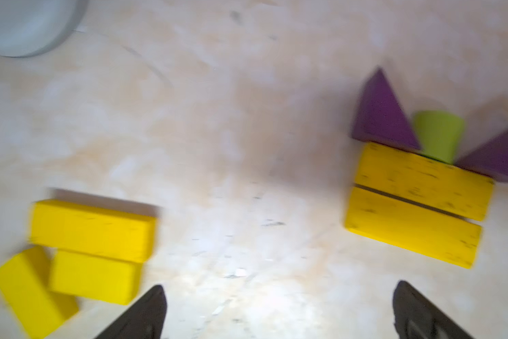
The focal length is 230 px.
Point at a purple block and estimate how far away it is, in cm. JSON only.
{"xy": [381, 125], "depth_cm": 15.2}
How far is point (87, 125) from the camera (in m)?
0.185
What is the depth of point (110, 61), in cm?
18.5
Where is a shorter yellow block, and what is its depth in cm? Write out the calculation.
Location: (87, 276)
Endpoints: (51, 270), (138, 285)
Apparent span = √((138 - 51)² + (285 - 270)²) = 88 px
True span ≈ 6.5 cm
Depth = focal length × true span / apparent span = 230 × 6.5 / 88 = 17.0 cm
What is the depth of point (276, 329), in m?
0.180
